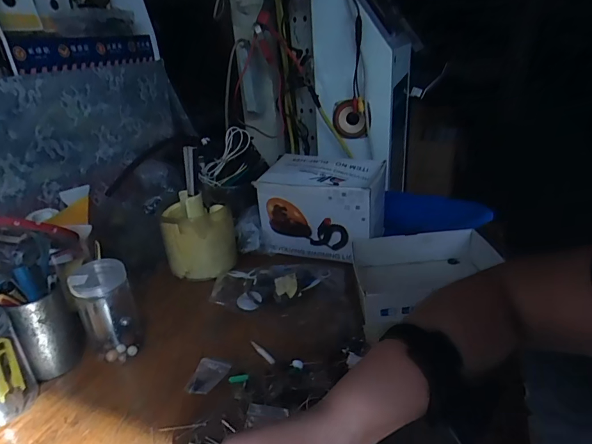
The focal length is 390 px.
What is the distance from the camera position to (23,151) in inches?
23.35

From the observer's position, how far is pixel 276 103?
82.6cm

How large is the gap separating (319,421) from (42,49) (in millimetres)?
694

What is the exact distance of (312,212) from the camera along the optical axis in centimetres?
64.8

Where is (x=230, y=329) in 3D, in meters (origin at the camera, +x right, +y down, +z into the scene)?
(-0.091, 0.150, 0.541)

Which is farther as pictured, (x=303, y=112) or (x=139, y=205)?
(x=303, y=112)

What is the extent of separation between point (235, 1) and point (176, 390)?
0.72 m

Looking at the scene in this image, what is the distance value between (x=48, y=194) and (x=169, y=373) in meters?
0.37

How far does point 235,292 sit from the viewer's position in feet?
2.01

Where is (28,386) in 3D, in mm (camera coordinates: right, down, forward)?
(-318, 195, 460)

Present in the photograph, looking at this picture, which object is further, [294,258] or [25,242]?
[294,258]

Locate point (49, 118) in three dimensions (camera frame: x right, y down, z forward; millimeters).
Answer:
(-399, -167, 626)

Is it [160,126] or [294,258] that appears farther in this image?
[160,126]

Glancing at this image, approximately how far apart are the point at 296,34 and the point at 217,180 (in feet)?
1.15

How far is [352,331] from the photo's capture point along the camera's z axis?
510 millimetres

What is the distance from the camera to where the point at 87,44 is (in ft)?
2.26

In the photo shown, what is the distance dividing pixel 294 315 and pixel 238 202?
271mm

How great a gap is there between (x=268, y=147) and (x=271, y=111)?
0.253 ft

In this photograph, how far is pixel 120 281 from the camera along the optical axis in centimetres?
48.4

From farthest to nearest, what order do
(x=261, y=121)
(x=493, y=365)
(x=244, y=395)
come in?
1. (x=261, y=121)
2. (x=244, y=395)
3. (x=493, y=365)

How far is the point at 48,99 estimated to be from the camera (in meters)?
0.62

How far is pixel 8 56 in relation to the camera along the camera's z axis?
22.69 inches

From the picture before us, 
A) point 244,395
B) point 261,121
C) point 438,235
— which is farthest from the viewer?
point 261,121
